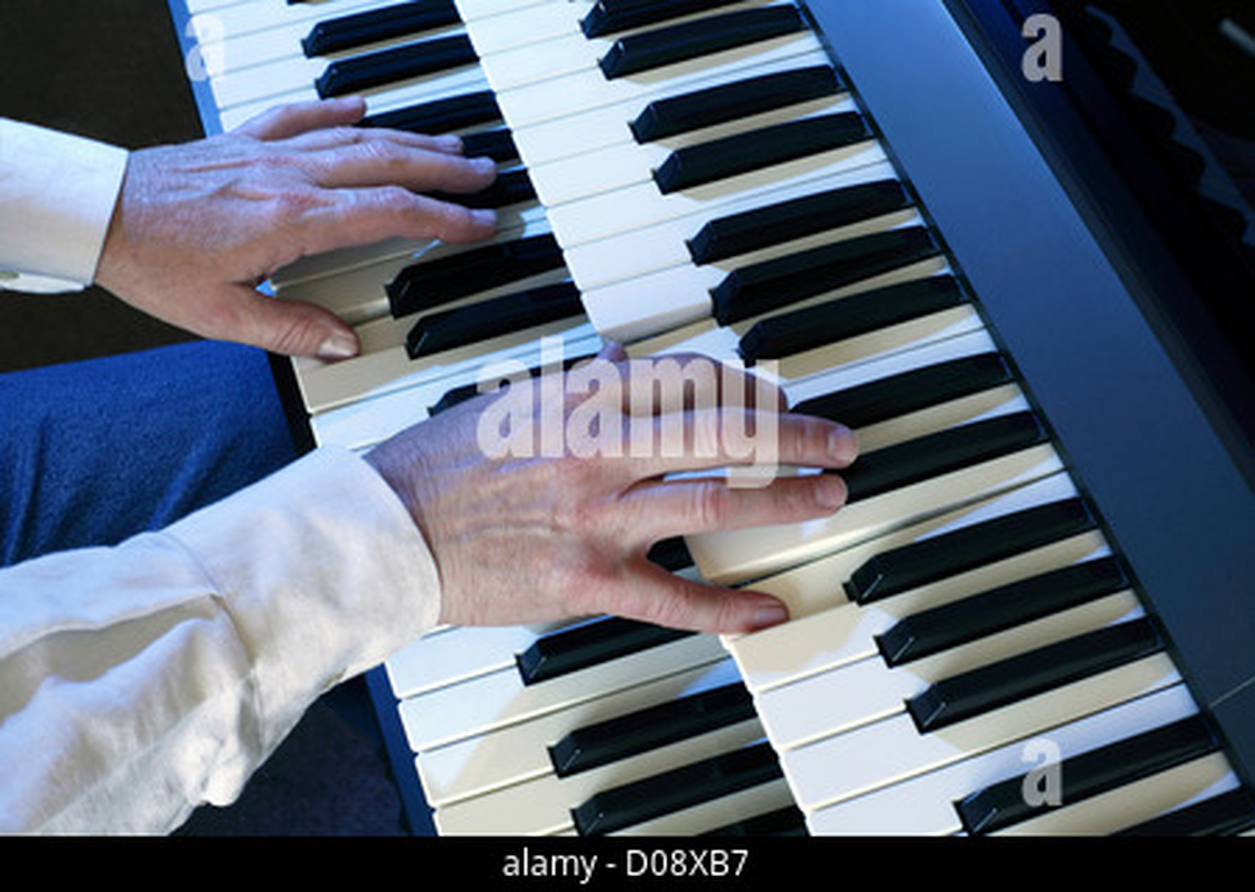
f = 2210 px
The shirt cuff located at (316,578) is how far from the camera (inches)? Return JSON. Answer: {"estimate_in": 31.2}
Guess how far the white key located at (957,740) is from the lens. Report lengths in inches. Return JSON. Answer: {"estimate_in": 30.5}
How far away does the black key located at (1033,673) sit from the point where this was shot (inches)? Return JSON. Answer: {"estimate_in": 30.6}
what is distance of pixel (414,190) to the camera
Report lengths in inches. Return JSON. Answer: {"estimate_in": 36.3}
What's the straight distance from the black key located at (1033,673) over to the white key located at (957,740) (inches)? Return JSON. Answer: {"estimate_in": 1.4}
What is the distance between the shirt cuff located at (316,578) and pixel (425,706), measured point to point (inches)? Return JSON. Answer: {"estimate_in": 2.8}
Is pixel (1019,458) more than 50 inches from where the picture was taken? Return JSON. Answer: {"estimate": false}
